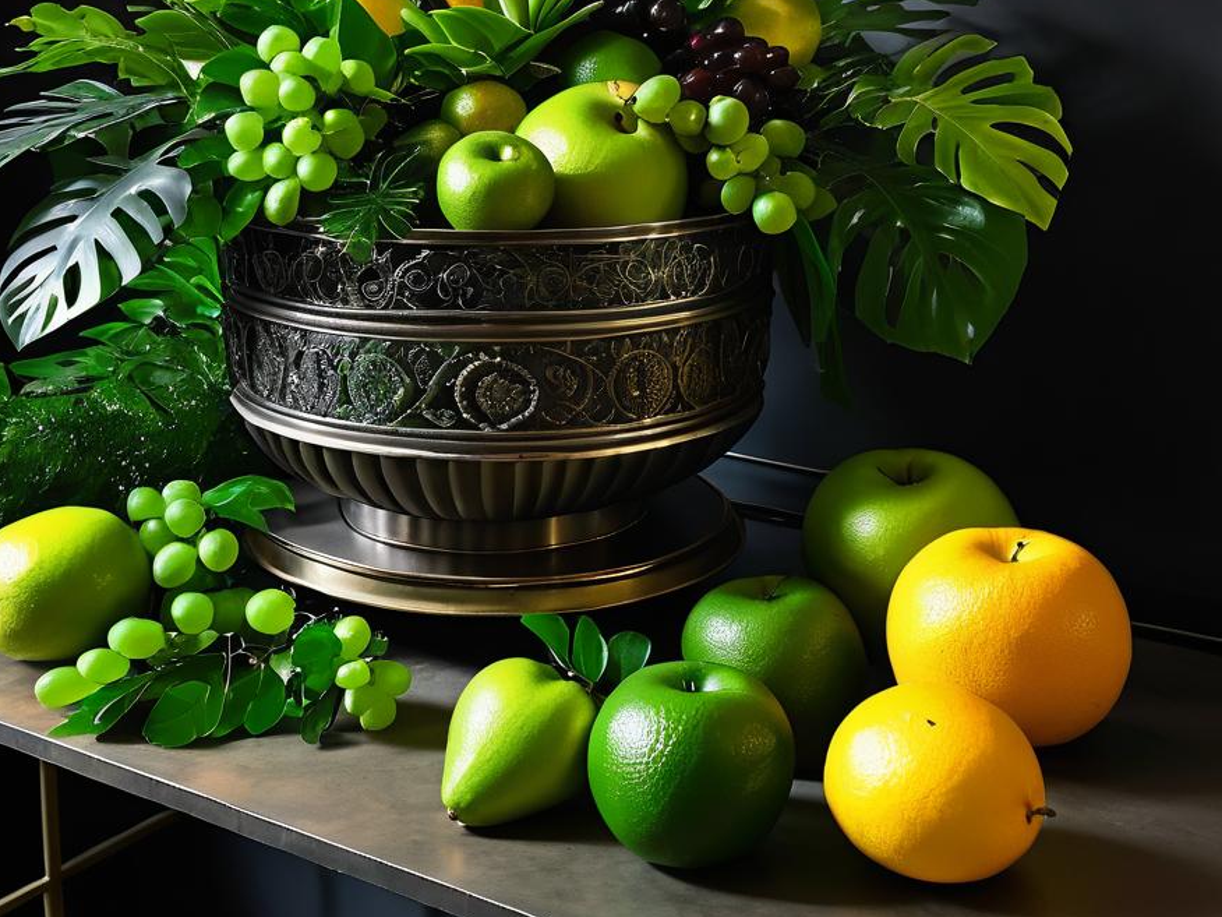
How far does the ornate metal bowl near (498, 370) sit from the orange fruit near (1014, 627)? 8.6 inches
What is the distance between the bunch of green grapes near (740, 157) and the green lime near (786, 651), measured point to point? 7.7 inches
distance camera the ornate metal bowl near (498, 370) 34.3 inches
